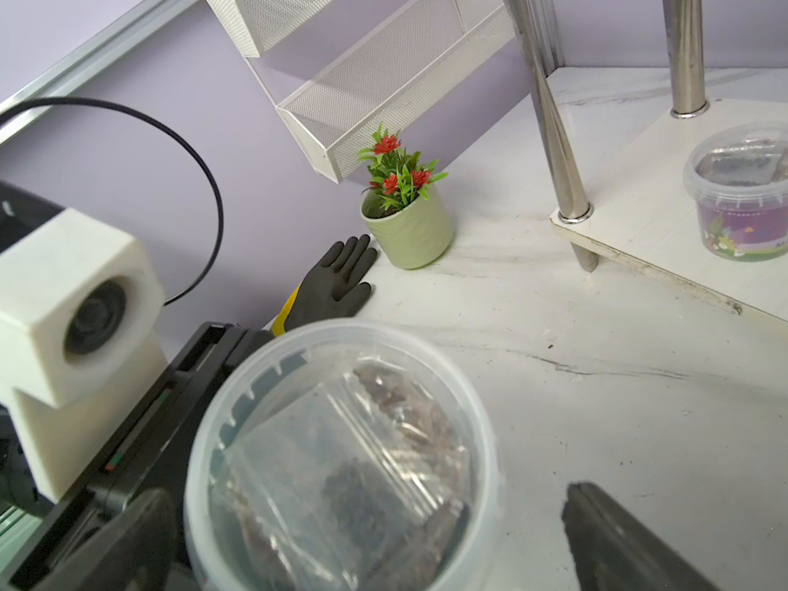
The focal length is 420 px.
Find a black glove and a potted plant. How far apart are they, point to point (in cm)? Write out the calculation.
Black glove: pixel (333, 294), depth ≈ 58.7 cm
Potted plant: pixel (411, 227), depth ≈ 51.5 cm
Gap in the image plane ≈ 13.0 cm
Depth gap = 58.7 − 51.5 = 7.2 cm
Total distance = √(gap in the image plane² + depth gap²) = √(13.0² + 7.2²) = 14.9 cm
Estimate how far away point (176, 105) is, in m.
0.56
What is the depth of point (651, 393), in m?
0.33
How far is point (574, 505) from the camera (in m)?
0.09
